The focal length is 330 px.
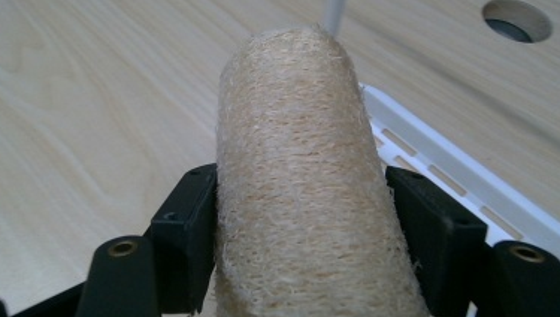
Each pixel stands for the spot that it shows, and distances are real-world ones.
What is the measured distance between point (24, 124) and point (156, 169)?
0.278 feet

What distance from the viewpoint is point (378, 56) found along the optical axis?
22.0 cm

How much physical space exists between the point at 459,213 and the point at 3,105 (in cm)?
23.7

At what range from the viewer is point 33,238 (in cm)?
14.9

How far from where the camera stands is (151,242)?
0.066 metres

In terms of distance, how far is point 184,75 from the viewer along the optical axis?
203mm

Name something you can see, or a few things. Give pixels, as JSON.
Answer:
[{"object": "loofah roll", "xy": [312, 193]}]

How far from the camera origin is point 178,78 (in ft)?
0.663

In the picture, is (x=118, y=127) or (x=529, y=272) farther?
(x=118, y=127)

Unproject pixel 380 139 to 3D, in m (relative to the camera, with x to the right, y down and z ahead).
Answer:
(0.056, -0.010, 0.185)

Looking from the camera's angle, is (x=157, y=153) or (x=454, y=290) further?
(x=157, y=153)

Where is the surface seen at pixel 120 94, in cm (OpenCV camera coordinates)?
(-9.7, -3.9, 19.4)

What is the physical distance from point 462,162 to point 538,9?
0.171 meters

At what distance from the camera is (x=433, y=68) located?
216 millimetres

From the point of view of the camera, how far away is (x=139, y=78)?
20.1 centimetres

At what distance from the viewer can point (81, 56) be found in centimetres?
20.8

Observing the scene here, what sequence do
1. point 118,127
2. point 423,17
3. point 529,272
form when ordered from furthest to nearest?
1. point 423,17
2. point 118,127
3. point 529,272

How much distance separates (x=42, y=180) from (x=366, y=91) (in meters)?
0.180
